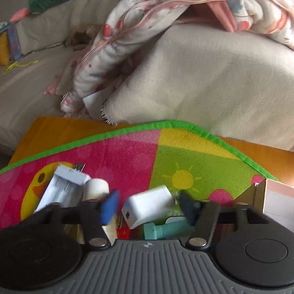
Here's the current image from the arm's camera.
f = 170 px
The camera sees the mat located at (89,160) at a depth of 20.8cm.
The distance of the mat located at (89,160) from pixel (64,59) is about 58.8cm.
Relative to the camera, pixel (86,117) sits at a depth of 28.1cm.
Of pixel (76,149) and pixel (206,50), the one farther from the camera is pixel (76,149).
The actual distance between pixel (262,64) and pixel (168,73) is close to 10.9cm.
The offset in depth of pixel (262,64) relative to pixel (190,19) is -3.3cm.
